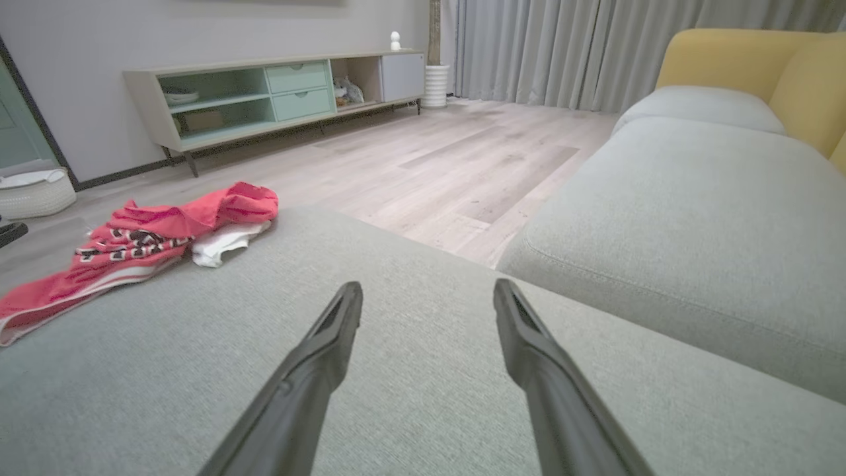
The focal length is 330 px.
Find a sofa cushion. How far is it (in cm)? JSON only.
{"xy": [709, 104], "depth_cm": 141.0}
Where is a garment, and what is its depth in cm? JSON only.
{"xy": [230, 238], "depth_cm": 38.3}
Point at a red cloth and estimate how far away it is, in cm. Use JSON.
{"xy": [139, 243], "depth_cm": 34.9}
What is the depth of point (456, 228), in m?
1.210
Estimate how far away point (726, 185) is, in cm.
55.8
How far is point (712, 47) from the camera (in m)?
1.901
